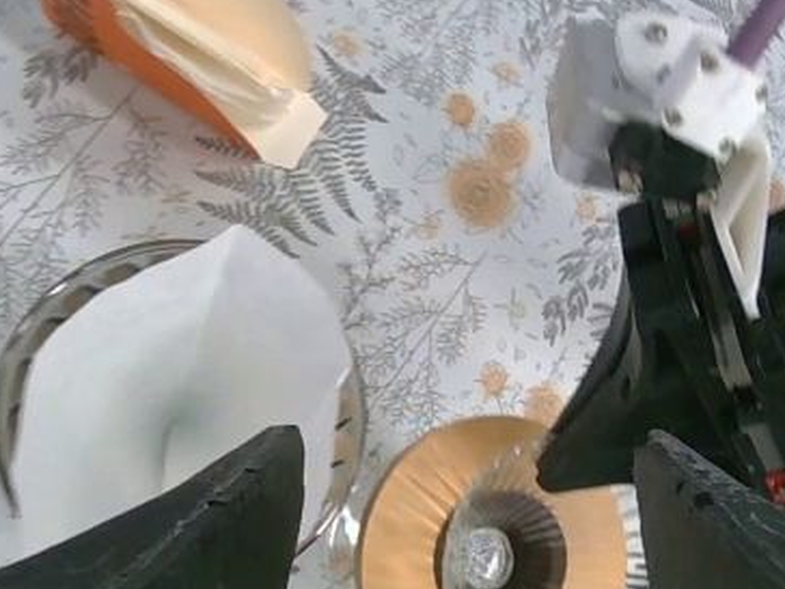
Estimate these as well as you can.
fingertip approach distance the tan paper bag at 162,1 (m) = 0.27
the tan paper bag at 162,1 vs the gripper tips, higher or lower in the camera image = higher
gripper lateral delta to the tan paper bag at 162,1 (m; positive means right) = -0.14
